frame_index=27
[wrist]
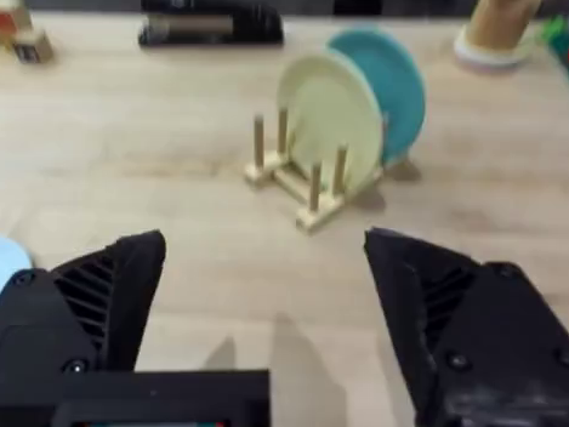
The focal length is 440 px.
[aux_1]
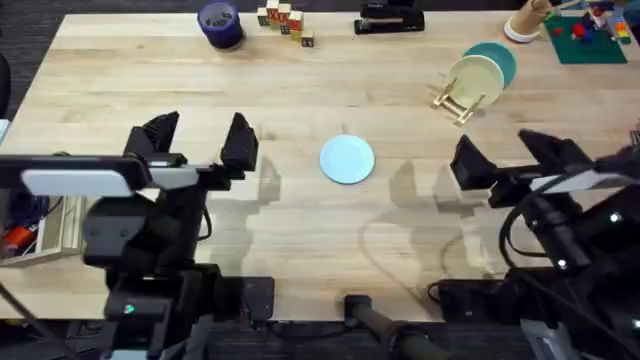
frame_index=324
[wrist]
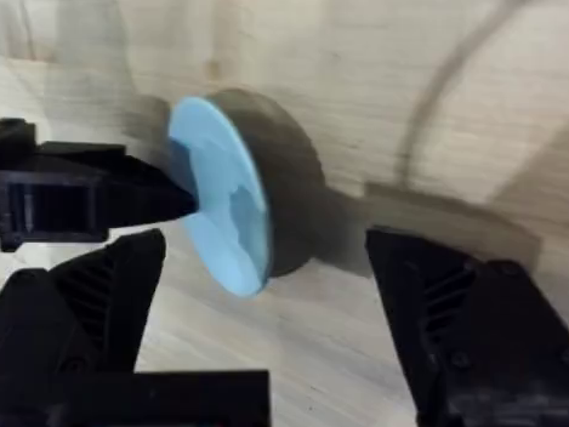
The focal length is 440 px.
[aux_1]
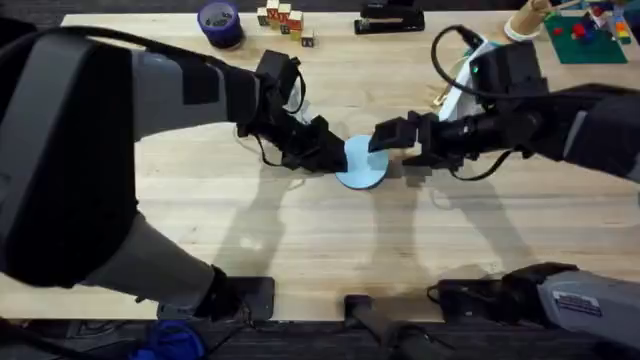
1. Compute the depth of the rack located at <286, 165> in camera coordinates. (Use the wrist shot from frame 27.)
15.8 inches
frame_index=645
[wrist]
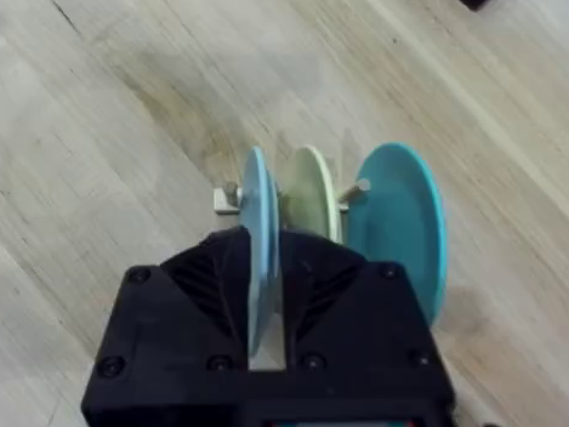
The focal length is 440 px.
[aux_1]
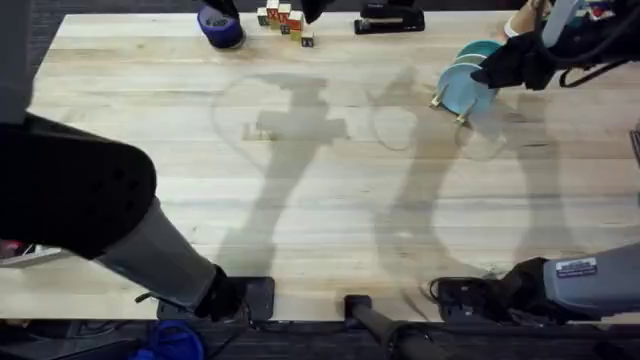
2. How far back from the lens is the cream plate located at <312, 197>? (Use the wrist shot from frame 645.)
8.7 inches
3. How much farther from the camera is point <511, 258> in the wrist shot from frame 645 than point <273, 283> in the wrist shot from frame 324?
2.1 inches
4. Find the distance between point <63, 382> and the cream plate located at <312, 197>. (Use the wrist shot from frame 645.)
8.5 inches
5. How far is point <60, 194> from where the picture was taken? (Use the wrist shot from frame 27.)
15.3 inches
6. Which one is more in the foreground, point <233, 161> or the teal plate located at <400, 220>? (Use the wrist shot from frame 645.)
the teal plate located at <400, 220>
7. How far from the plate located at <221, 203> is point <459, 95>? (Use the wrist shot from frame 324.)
5.4 inches
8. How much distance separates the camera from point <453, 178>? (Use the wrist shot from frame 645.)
13.1 inches
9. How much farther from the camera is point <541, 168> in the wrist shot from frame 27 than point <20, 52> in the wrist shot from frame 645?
3.9 inches
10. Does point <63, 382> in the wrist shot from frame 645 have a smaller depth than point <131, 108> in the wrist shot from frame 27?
yes
